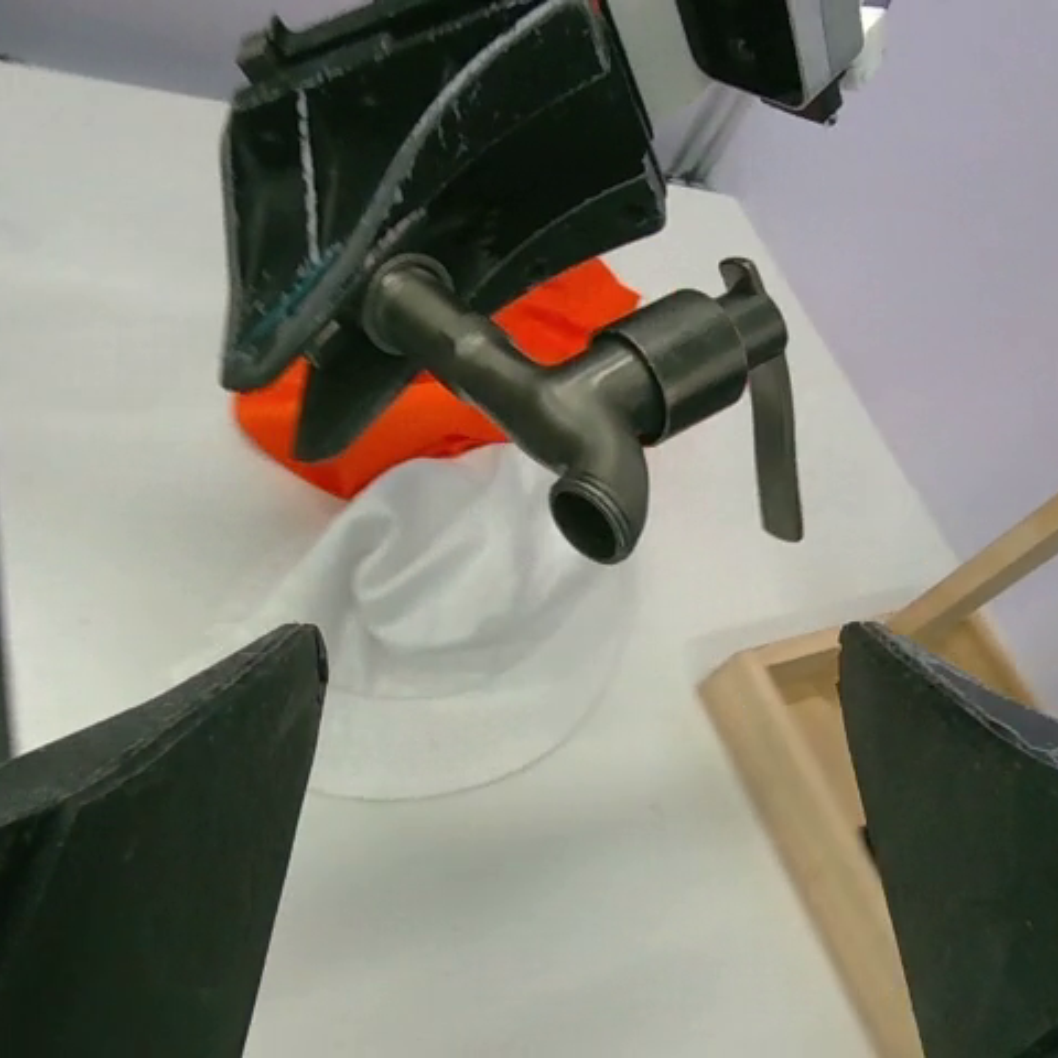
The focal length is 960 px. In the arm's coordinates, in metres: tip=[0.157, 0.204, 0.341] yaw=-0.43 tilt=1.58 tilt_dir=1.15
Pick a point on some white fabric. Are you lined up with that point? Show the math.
White fabric: at (472, 622)
Where the gripper would land if lowered vertically: (229, 1051)
Error right in the picture ≈ 0.065 m
Error up in the picture ≈ 0.191 m
Picture right, in the arm's axes = (cos(yaw), sin(yaw)) = (cos(-0.43), sin(-0.43)) = (0.909, -0.417)
Picture up, in the arm's axes = (-sin(yaw), cos(yaw)) = (0.417, 0.909)
Move = error right * picture right + error up * picture up = 0.065 * (0.909, -0.417) + 0.191 * (0.417, 0.909) = (0.139, 0.147) m
Goal = tip + move = (0.157, 0.204) + (0.139, 0.147) = (0.296, 0.351) m
Distance to move = sqrt(0.139^2 + 0.147^2) = 0.202 m
Lined up (within 0.02 m)? 0.202 >= 0.02, so no
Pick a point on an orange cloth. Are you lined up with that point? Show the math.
Orange cloth: at (426, 428)
Where the gripper would land if lowered vertically: (229, 1051)
Error right in the picture ≈ 0.025 m
Error up in the picture ≈ 0.308 m
Picture right, in the arm's axes = (cos(yaw), sin(yaw)) = (cos(-0.43), sin(-0.43)) = (0.909, -0.417)
Picture up, in the arm's axes = (-sin(yaw), cos(yaw)) = (0.417, 0.909)
Move = error right * picture right + error up * picture up = 0.025 * (0.909, -0.417) + 0.308 * (0.417, 0.909) = (0.151, 0.270) m
Goal = tip + move = (0.157, 0.204) + (0.151, 0.270) = (0.308, 0.474) m
Distance to move = sqrt(0.151^2 + 0.270^2) = 0.309 m
Lined up (within 0.02 m)? 0.309 >= 0.02, so no
